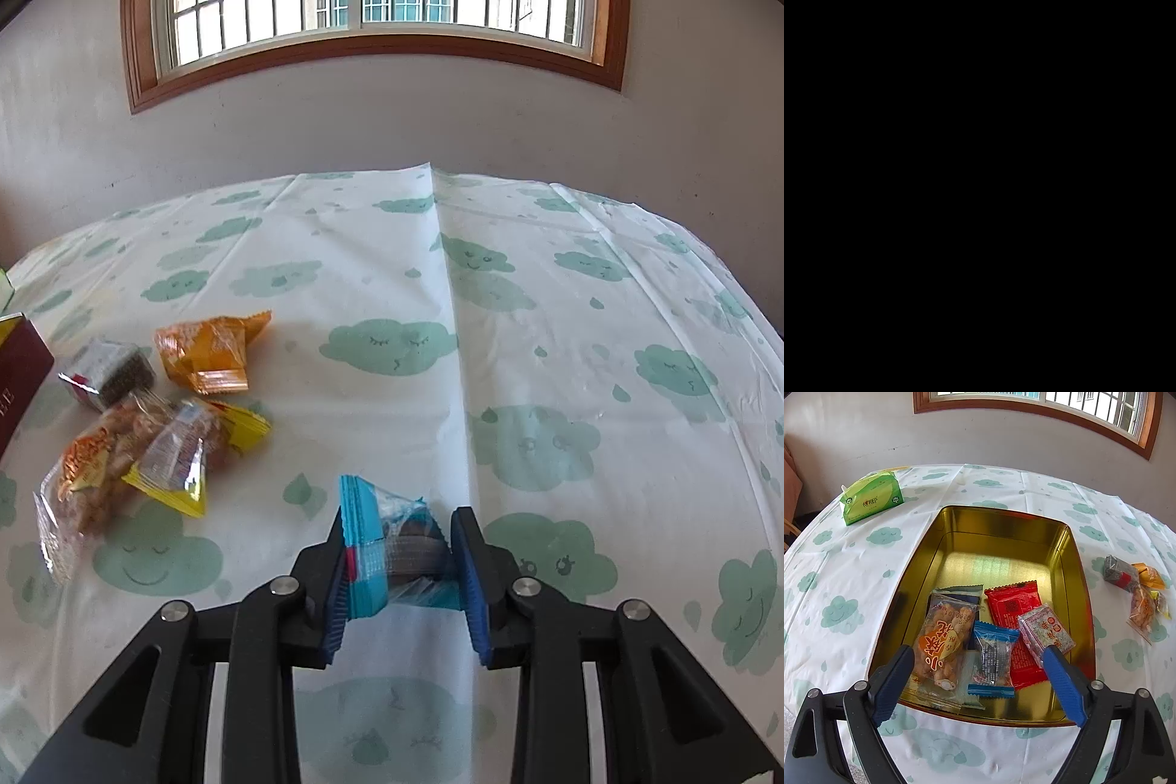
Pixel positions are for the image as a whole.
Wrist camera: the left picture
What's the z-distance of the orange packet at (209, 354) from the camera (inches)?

5.8in.

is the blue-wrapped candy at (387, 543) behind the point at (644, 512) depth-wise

No.

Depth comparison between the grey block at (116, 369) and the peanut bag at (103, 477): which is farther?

The grey block.

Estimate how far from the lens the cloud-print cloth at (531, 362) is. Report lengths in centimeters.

18.7cm.

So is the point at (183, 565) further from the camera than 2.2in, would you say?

Yes.

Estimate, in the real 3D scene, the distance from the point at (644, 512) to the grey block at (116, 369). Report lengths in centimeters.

26.3cm.

